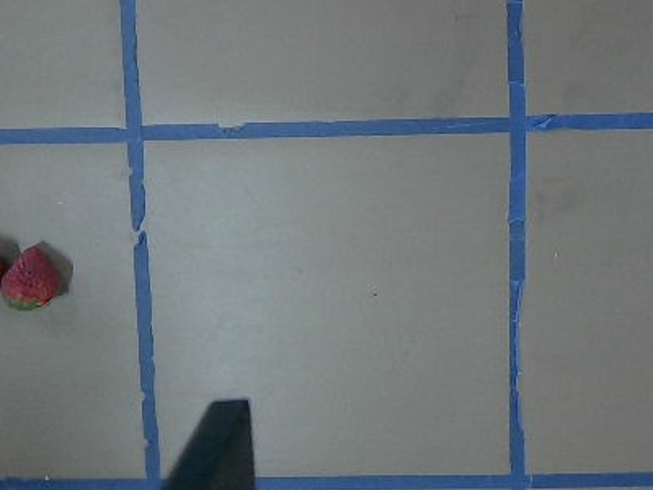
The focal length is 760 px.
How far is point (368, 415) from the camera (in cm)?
49.7
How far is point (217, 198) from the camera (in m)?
0.48
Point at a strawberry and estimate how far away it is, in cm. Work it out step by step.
Location: (31, 281)
Edges: (14, 266), (48, 301)
Size in the image = √((48 - 14)² + (301 - 266)²) = 49 px
Actual size ≈ 3.0 cm
Distance = focal length · actual size / size in the image = 760 · 3.0 / 49 = 46.5 cm
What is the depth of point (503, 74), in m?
0.48
